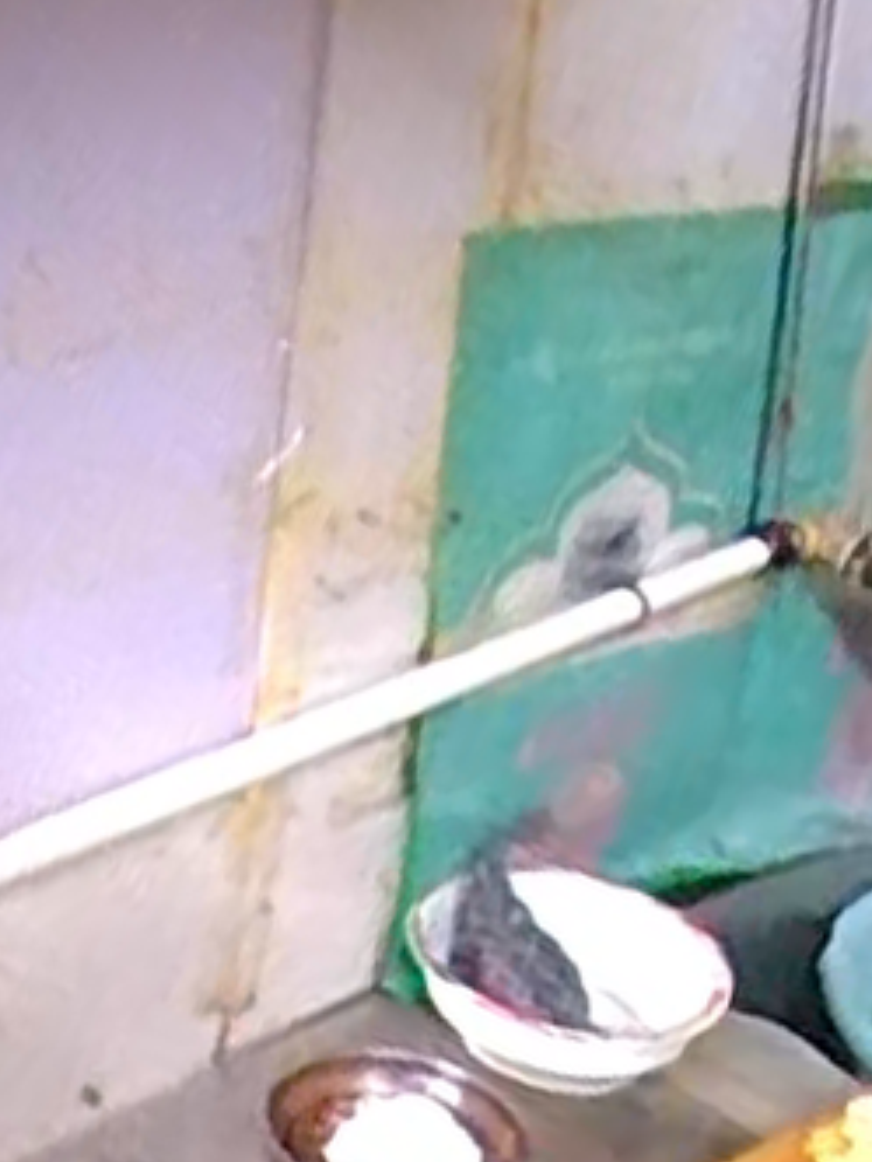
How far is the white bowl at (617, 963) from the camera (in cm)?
104.0
